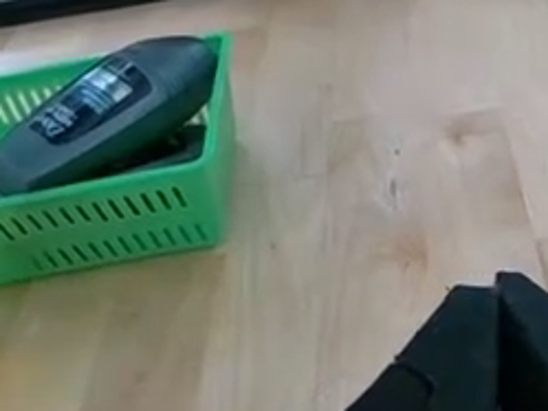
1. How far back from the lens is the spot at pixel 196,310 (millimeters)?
320 mm
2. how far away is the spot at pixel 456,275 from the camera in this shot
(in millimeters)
291 mm
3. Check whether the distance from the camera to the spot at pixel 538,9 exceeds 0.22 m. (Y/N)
Y
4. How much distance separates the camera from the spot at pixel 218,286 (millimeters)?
327 mm
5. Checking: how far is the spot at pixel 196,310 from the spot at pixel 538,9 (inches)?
11.0 in
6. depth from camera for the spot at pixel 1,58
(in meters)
0.554 m
